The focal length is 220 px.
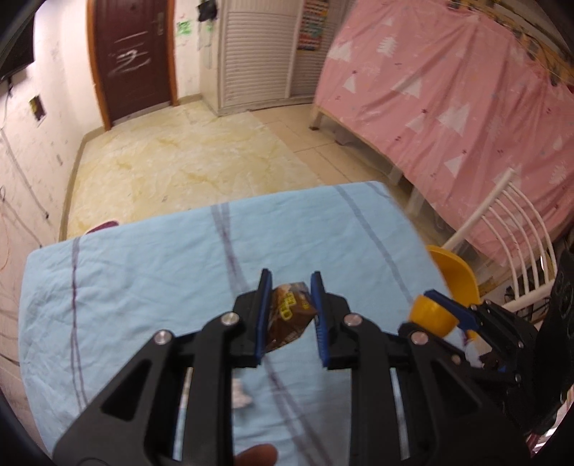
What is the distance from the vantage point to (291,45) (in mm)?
1566

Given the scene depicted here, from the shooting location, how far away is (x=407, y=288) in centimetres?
22.1

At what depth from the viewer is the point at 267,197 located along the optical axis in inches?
10.57

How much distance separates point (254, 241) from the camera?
9.05 inches

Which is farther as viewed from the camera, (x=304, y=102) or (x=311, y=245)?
(x=304, y=102)

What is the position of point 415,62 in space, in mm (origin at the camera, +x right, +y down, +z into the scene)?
(779, -1023, 917)

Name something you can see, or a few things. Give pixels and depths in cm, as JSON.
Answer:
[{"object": "brown wrapper", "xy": [289, 317], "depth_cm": 8.9}, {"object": "blue cloth", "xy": [144, 287], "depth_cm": 17.6}]

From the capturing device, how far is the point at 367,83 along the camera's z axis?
4.033ft

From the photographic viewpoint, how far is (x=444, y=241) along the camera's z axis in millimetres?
1266

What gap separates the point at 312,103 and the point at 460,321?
2602 millimetres

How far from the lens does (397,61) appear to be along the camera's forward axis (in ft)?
3.291

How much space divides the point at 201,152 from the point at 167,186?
0.395 m

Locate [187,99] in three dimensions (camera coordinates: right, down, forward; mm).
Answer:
(-1143, -1417, 1971)

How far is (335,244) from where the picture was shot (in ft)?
0.797

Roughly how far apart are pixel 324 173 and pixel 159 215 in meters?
1.105

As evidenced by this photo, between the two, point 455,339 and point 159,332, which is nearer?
point 159,332

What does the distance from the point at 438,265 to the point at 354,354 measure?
490 millimetres
